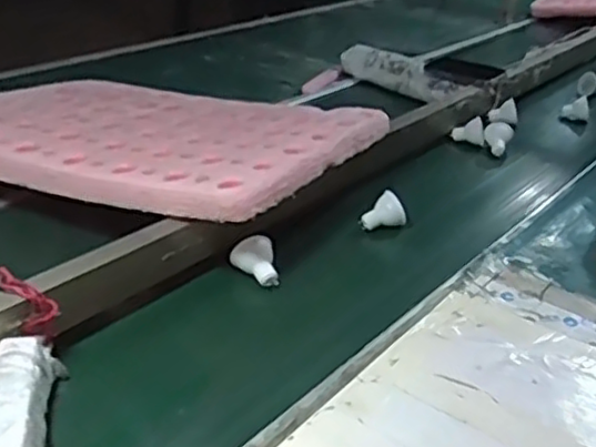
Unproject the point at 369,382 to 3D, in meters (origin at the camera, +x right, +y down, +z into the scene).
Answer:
(0.067, 0.151, 0.673)

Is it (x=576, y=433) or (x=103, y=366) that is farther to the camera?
(x=103, y=366)

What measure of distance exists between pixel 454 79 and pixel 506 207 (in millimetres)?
459

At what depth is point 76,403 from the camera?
26.36 inches

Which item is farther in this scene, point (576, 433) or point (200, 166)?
point (200, 166)

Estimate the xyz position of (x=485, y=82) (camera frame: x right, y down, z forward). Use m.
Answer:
(0.349, -0.260, 1.335)

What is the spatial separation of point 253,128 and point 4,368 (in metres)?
0.487

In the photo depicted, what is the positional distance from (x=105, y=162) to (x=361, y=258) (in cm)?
31.4

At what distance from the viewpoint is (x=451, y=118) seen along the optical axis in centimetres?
126.8

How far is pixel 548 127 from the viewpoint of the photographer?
1397 millimetres

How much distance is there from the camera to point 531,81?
1.481 m

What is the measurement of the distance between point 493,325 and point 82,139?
0.555 metres

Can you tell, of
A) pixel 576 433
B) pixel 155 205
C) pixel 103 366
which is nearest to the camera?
pixel 576 433

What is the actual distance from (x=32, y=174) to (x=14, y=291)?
25.0 cm

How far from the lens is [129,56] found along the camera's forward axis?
161.2 cm

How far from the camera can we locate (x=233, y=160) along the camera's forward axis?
34.07 inches

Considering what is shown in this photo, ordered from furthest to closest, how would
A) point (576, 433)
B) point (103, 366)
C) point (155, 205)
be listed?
point (155, 205) > point (103, 366) > point (576, 433)

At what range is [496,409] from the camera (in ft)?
2.084

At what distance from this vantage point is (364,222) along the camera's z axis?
0.955m

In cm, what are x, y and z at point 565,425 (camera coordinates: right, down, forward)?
(24.4, 18.4, 61.2)

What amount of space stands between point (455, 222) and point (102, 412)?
513 mm

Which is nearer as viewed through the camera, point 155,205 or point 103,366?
point 103,366

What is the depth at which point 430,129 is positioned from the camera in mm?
1265
